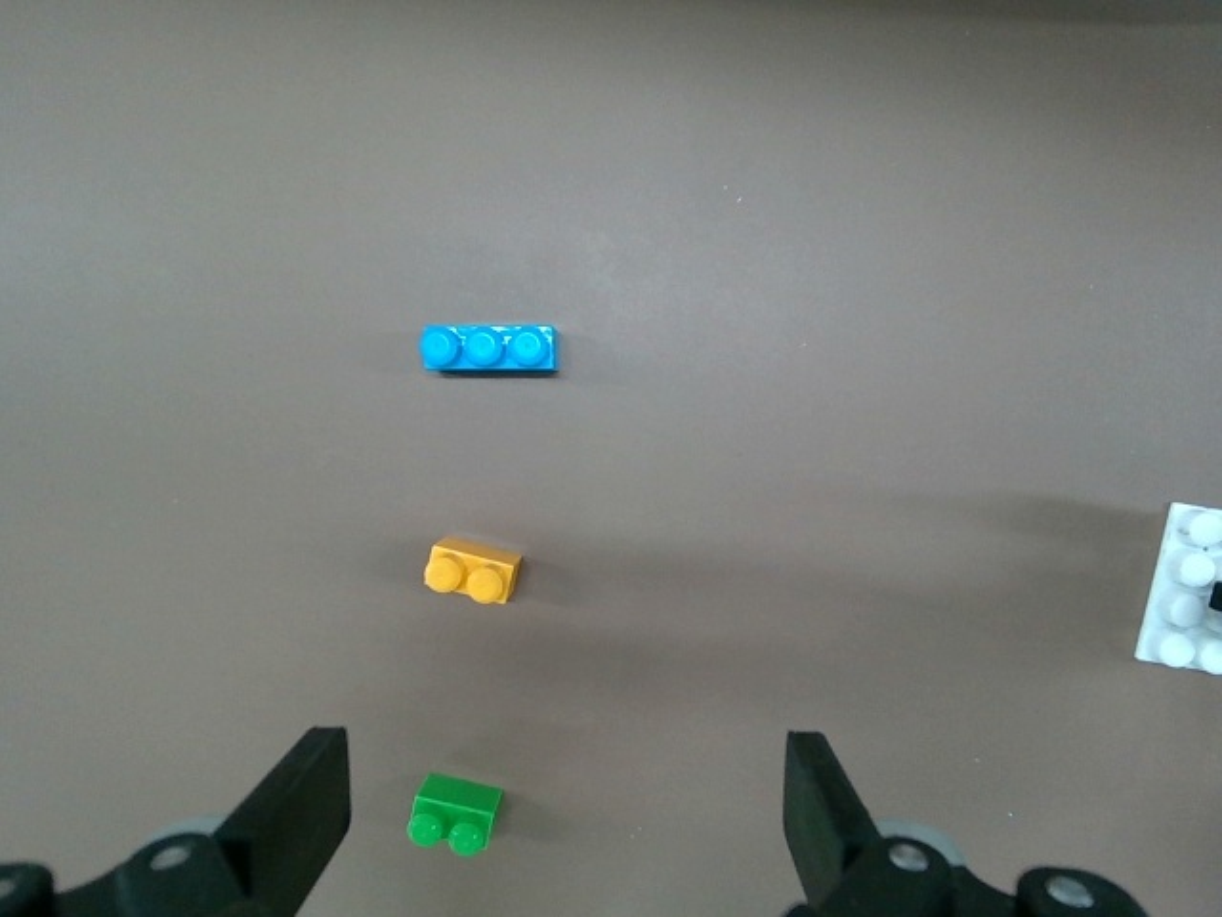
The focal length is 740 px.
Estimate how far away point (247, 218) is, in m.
0.56
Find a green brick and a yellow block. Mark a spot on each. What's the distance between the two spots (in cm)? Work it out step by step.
Green brick: at (455, 810), depth ≈ 56.5 cm
Yellow block: at (468, 568), depth ≈ 54.3 cm
Offset in the image plane ≈ 19.0 cm
Depth offset = 56.5 − 54.3 = 2.2 cm
Straight-line distance = √(offset in the image plane² + depth offset²) = √(19.0² + 2.2²) = 19.1 cm
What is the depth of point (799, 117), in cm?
55.0
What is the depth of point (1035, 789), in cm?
59.5
